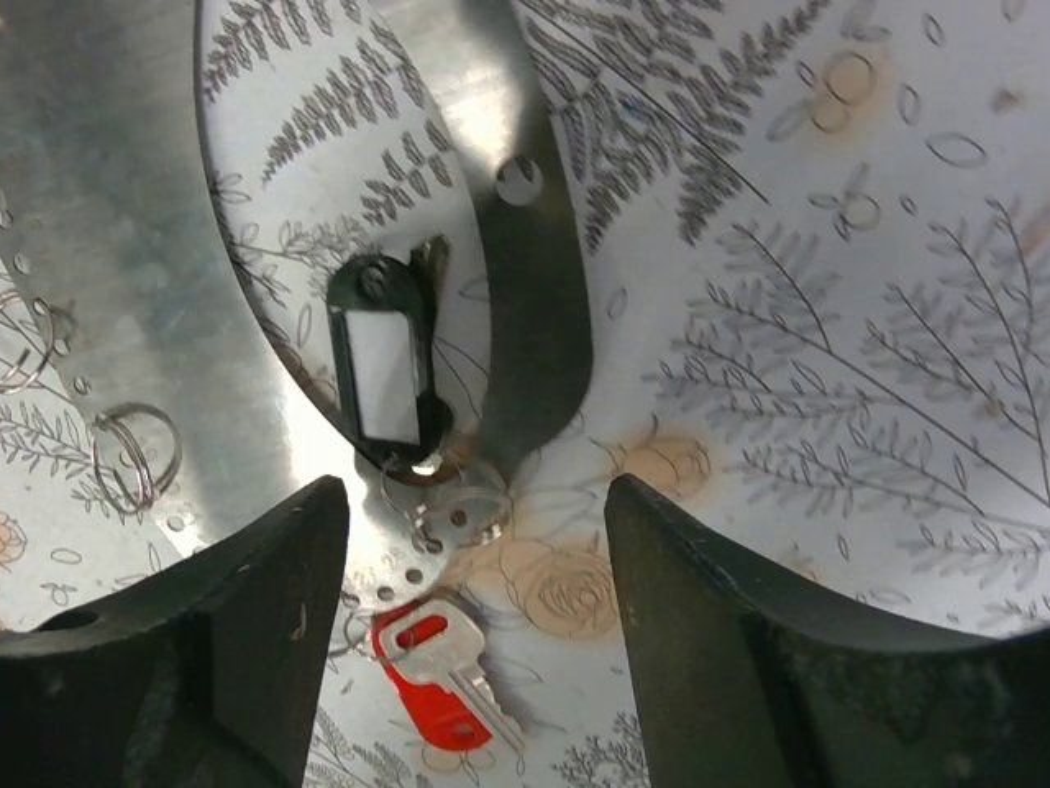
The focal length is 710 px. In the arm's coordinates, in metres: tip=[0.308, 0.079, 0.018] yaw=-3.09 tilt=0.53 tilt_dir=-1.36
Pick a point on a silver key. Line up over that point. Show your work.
Silver key: pixel (440, 660)
Going straight down, the gripper lands at: (481, 462)
Offset right in the picture: about -0.011 m
Offset up in the picture: about -0.058 m
Picture right, in the arm's axes = (cos(yaw), sin(yaw)) = (cos(-3.09), sin(-3.09)) = (-0.999, -0.052)
Picture up, in the arm's axes = (-sin(yaw), cos(yaw)) = (0.052, -0.999)
Move = offset right * picture right + offset up * picture up = -0.011 * (-0.999, -0.052) + (-0.058) * (0.052, -0.999) = (0.008, 0.059) m
New position = tip + move = (0.308, 0.079) + (0.008, 0.059) = (0.316, 0.138) m
Length of the move = sqrt(0.008^2 + 0.059^2) = 0.060 m
Already lined up (within 0.02 m)? 0.060 >= 0.02, so no
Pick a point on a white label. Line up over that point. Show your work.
White label: pixel (378, 329)
Going straight down, the gripper lands at: (481, 462)
Offset right in the picture: about -0.021 m
Offset up in the picture: about 0.031 m
Picture right, in the arm's axes = (cos(yaw), sin(yaw)) = (cos(-3.09), sin(-3.09)) = (-0.999, -0.052)
Picture up, in the arm's axes = (-sin(yaw), cos(yaw)) = (0.052, -0.999)
Move = offset right * picture right + offset up * picture up = -0.021 * (-0.999, -0.052) + 0.031 * (0.052, -0.999) = (0.023, -0.030) m
New position = tip + move = (0.308, 0.079) + (0.023, -0.030) = (0.331, 0.049) m
Length of the move = sqrt(0.023^2 + (-0.030)^2) = 0.038 m
Already lined up (within 0.02 m)? 0.038 >= 0.02, so no
